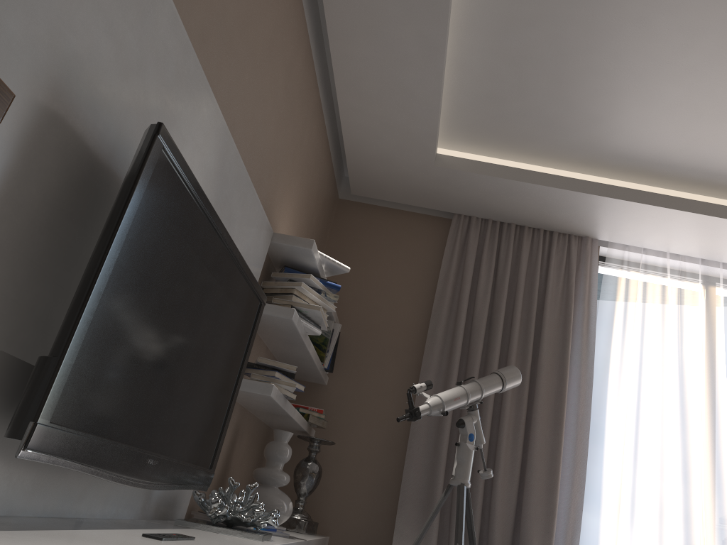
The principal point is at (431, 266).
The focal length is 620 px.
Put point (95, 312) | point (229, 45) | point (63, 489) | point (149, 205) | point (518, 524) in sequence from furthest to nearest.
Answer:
point (518, 524)
point (229, 45)
point (63, 489)
point (149, 205)
point (95, 312)

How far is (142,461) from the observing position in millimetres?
1513

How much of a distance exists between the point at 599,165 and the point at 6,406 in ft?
10.7

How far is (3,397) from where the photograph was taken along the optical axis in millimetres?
1191

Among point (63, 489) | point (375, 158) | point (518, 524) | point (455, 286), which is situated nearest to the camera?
point (63, 489)

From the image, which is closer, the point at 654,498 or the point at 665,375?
the point at 654,498

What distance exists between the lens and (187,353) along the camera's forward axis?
5.53 ft

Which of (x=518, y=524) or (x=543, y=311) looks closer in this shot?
(x=518, y=524)

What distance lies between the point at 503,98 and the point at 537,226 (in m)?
1.11

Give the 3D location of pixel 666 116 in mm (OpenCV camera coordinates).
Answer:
(1213, -779, 3234)

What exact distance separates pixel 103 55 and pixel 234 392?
3.99 ft

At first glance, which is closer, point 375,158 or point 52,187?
point 52,187

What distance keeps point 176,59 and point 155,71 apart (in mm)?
109

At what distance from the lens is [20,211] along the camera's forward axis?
1143mm

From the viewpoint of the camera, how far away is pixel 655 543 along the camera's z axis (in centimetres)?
353

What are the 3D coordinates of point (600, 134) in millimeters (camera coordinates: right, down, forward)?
(938, -733, 3469)

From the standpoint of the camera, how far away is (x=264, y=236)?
263 cm

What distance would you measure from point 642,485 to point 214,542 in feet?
8.97

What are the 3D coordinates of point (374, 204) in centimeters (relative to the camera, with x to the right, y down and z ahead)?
(-40, -43, 434)

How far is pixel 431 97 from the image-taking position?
10.3 ft

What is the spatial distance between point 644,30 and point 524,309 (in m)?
1.85

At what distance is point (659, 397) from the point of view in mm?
3842

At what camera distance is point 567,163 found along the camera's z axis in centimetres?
378
